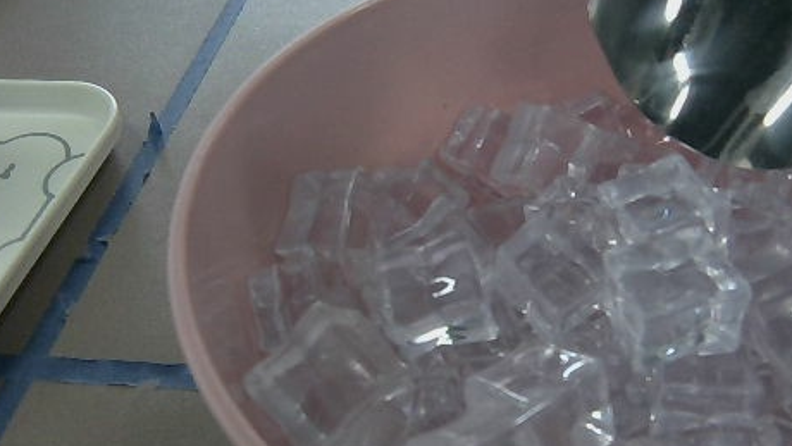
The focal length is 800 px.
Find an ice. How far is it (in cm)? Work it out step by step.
Pixel: (336, 365)
Edges: (276, 420), (374, 328)
Apparent span = sqrt((374 - 276)^2 + (420 - 328)^2) = 134 px
Actual span: about 2.9 cm
Distance from the camera = focal length * actual span / apparent span = 800 * 2.9 / 134 = 17.3 cm
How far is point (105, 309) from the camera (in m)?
0.28
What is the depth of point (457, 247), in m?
0.20
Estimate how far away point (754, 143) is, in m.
0.14
